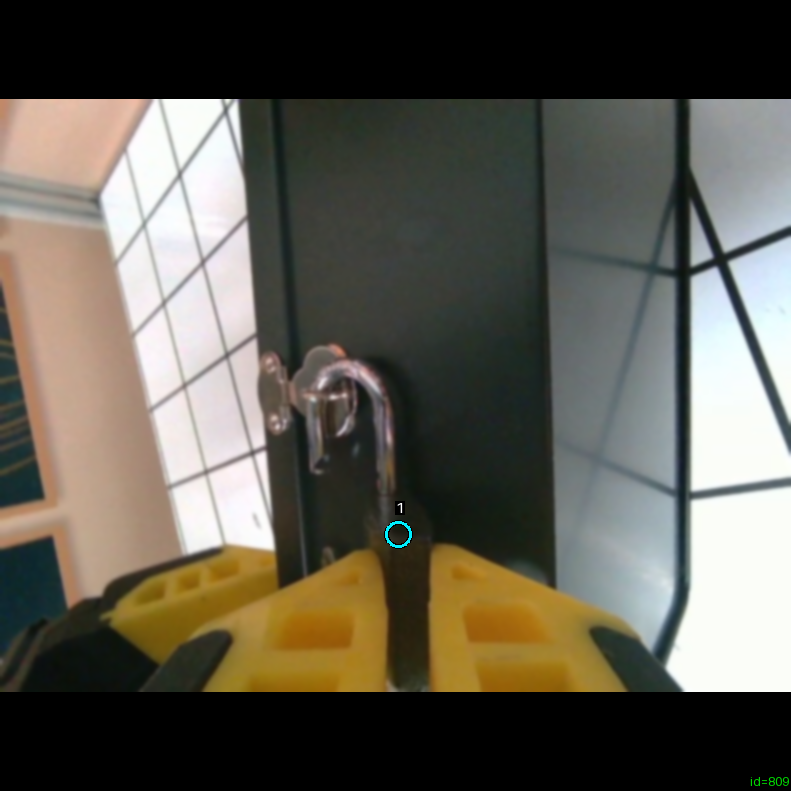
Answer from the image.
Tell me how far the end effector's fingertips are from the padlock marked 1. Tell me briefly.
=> About 16 millimeters straight-line.
